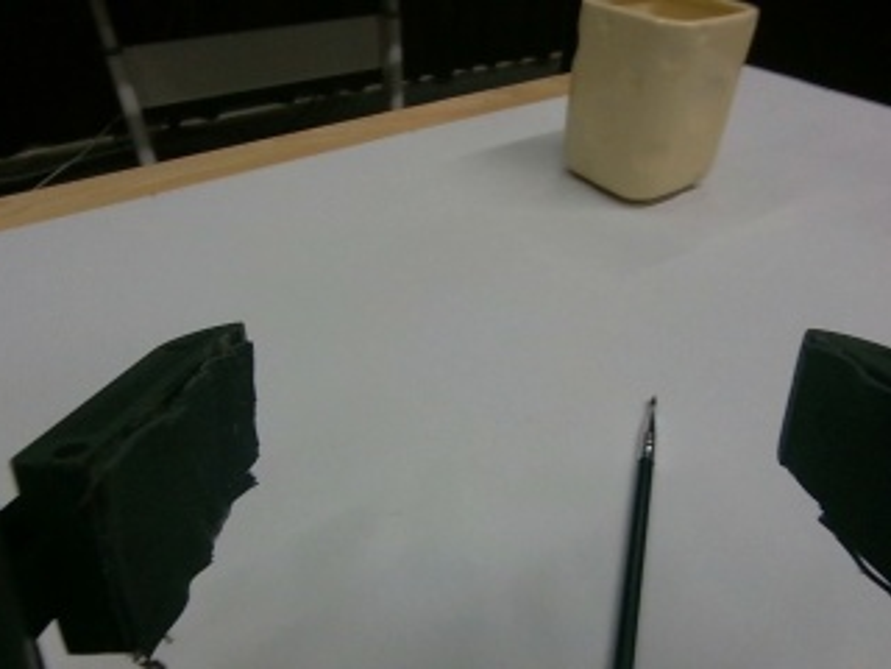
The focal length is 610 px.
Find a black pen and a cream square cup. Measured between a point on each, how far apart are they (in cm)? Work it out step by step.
Black pen: pixel (636, 550), depth ≈ 20.1 cm
Cream square cup: pixel (661, 48), depth ≈ 33.0 cm
Gap across the image ≈ 23.5 cm
Depth gap = 33.0 - 20.1 = 12.9 cm
Total distance = sqrt(gap across the image^2 + depth gap^2) = sqrt(23.5^2 + 12.9^2) = 26.8 cm
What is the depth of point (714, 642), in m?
0.181
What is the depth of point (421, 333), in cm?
28.9
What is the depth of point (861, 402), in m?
0.077
